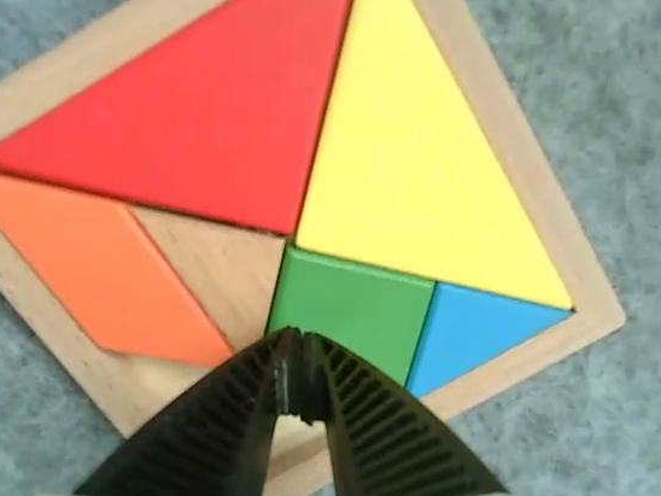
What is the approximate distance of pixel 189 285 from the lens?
4.88 inches

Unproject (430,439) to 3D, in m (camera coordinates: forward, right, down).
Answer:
(0.090, 0.016, 0.032)

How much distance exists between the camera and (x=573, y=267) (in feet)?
0.418

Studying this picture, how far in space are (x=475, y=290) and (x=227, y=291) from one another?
0.189 ft

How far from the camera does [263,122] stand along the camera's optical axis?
0.115 meters

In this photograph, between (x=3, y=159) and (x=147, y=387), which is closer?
(x=3, y=159)

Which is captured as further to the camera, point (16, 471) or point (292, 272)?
point (16, 471)

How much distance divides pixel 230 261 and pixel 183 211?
1.5 cm

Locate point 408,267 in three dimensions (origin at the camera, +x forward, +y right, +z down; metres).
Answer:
(0.124, 0.018, 0.004)

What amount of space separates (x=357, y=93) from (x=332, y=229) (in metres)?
0.030

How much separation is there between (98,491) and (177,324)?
5.1cm

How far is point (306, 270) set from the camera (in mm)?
123

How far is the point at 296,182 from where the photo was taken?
0.118 metres

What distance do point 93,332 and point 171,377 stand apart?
0.073 ft

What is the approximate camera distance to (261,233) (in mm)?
122

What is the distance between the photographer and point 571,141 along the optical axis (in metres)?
0.130

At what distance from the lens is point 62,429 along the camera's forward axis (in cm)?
14.2

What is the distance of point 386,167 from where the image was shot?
0.119 metres

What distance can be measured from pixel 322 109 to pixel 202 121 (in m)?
0.025

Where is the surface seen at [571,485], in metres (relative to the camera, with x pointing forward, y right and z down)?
(0.152, 0.067, 0.066)

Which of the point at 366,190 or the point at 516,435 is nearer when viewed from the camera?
the point at 366,190
